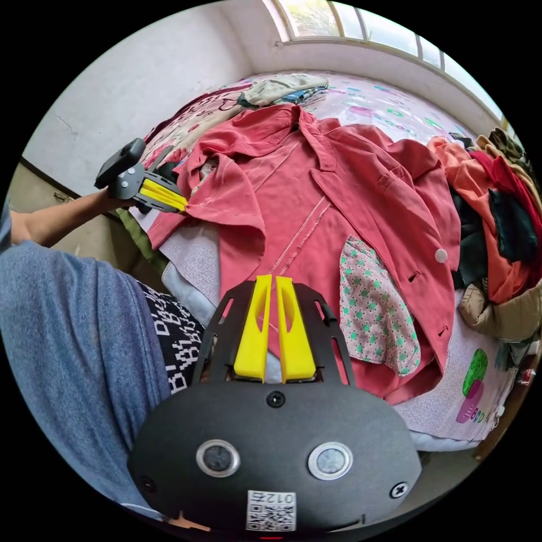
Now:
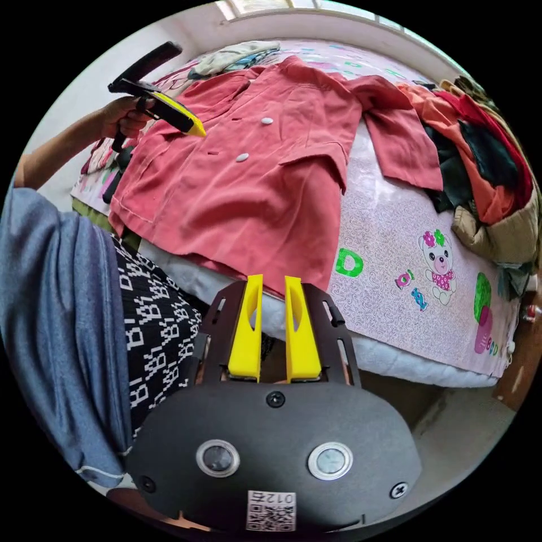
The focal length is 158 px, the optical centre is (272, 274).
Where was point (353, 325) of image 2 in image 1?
hidden
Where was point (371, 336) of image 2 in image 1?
hidden
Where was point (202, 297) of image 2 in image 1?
hidden
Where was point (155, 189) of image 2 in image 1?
[193, 215]
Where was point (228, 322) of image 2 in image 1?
on the gripper
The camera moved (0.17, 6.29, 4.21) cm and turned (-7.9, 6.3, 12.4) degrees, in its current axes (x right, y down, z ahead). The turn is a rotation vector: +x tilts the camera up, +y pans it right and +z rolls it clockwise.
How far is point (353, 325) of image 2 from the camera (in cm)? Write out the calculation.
Match in image 1: hidden, so can't triangulate
Depth by eye ≈ 24.3 cm
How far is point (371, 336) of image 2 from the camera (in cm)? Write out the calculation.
Match in image 1: hidden, so can't triangulate
Depth by eye ≈ 24.0 cm
